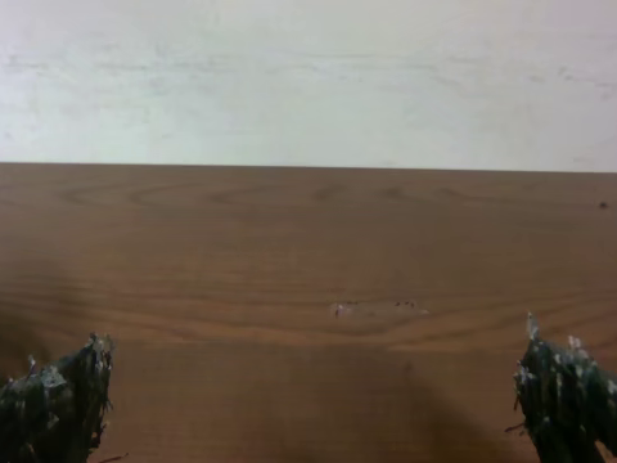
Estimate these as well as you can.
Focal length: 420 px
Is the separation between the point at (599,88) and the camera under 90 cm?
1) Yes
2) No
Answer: 1)
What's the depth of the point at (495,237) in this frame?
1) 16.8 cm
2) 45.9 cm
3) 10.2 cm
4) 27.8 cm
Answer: 2)
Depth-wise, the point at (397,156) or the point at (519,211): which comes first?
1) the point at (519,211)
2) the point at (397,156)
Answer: 1)
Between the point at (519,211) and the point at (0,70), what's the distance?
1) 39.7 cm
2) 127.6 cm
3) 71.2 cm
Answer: 3)
